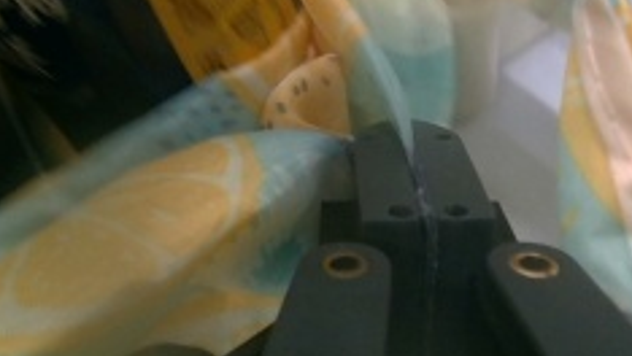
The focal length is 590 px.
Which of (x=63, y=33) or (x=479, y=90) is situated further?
(x=479, y=90)

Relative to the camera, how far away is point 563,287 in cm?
6.5

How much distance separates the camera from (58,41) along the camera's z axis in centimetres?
8.2

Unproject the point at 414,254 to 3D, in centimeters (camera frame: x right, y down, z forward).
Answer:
(1.3, 1.0, 7.7)

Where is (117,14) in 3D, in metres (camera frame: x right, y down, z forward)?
(-0.027, -0.022, 0.080)

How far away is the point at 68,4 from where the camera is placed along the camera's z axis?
0.076 m

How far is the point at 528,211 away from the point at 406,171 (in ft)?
0.165

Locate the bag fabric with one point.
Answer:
[114,227]

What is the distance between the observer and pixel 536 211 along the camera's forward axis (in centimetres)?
12.2

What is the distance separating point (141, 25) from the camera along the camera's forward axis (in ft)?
0.272

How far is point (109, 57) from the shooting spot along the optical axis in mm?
86

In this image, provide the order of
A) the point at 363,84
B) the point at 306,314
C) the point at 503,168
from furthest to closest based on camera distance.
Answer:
the point at 503,168
the point at 363,84
the point at 306,314

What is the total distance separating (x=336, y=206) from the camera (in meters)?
0.088

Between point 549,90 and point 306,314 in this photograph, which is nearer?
point 306,314

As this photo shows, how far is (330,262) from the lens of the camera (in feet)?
0.228

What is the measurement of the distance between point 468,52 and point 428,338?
7.4 centimetres
